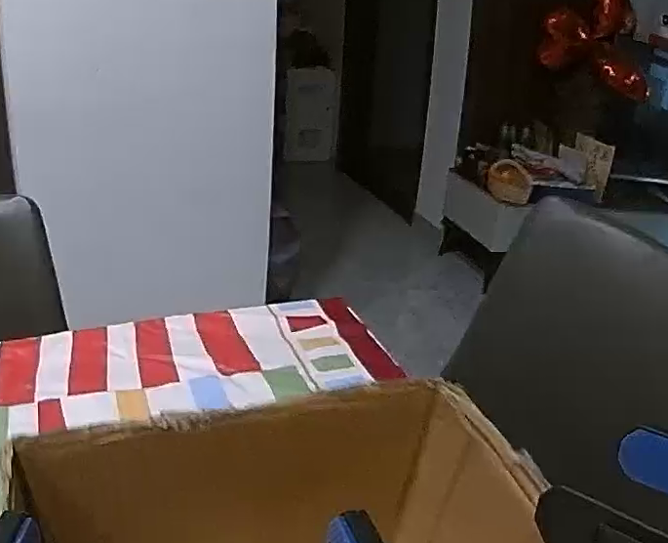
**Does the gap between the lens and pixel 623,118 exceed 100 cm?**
Yes.

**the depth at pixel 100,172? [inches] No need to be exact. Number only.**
50

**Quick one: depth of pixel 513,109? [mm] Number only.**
2550

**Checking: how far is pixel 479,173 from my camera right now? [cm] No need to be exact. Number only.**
242

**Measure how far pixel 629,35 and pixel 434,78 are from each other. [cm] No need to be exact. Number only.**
103

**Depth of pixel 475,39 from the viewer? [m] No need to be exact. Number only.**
2.34

